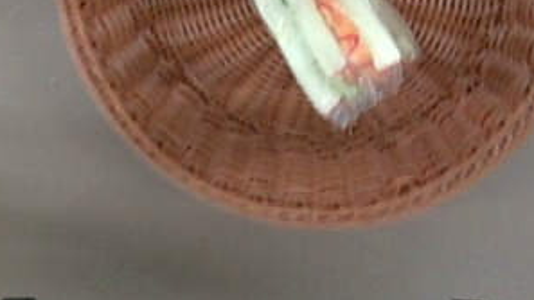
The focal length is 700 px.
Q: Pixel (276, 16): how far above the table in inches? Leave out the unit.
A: 4.0
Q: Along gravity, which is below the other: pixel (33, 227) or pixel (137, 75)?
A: pixel (33, 227)
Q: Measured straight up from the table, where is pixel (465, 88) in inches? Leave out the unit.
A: 0.8
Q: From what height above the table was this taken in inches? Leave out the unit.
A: 17.0
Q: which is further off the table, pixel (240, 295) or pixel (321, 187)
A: pixel (321, 187)
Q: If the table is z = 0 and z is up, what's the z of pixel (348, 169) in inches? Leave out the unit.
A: 1.1
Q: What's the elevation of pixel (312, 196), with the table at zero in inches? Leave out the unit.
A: 1.7
